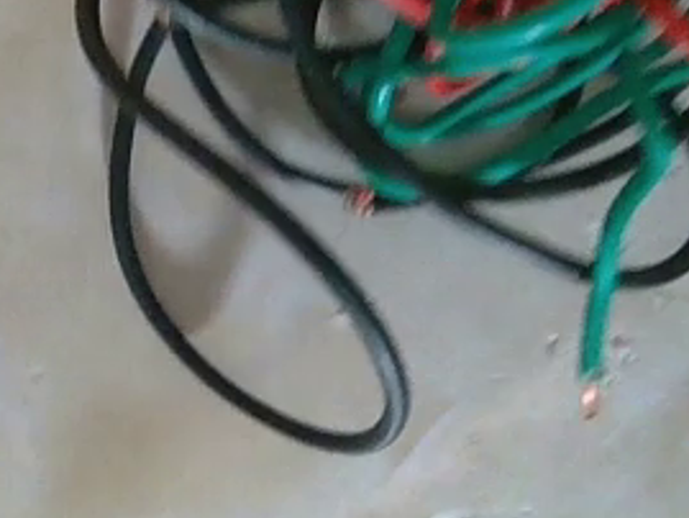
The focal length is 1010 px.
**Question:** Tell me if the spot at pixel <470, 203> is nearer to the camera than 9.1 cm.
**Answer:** no

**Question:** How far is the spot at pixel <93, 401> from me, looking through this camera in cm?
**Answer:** 15.6 cm

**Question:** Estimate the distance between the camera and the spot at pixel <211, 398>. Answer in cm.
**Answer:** 16.2 cm

